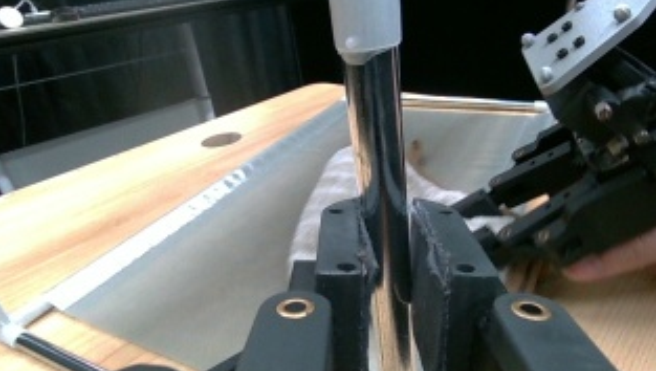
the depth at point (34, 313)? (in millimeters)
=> 295 millimeters
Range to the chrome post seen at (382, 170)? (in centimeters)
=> 9.0 centimeters
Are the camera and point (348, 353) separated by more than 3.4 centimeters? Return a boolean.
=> true
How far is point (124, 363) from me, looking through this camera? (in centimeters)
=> 24.6 centimeters
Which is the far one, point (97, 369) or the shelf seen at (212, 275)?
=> the shelf seen at (212, 275)
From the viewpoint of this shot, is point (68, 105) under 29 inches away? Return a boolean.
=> false
